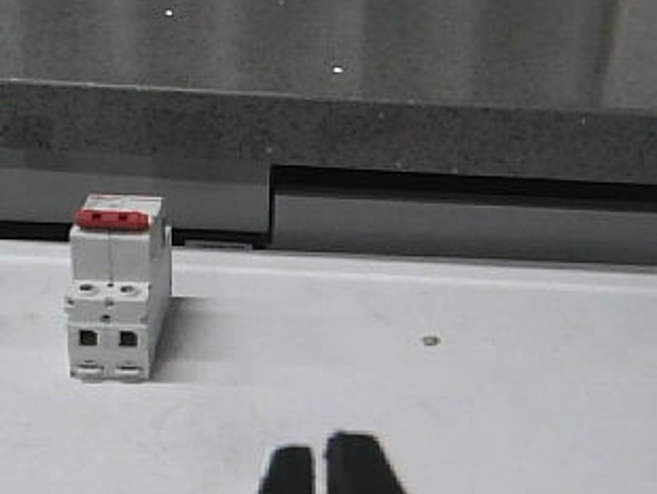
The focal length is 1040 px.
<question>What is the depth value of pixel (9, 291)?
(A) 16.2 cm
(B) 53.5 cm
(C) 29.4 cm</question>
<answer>(B)</answer>
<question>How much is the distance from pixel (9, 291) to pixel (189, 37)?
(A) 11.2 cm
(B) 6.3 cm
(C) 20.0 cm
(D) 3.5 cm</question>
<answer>(C)</answer>
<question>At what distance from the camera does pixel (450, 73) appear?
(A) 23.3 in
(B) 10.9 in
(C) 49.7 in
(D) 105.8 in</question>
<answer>(A)</answer>
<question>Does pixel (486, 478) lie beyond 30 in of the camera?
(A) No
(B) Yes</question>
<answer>(A)</answer>
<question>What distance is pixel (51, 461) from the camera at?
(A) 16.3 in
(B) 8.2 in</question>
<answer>(A)</answer>
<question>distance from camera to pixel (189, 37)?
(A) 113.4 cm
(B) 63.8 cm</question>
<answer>(B)</answer>
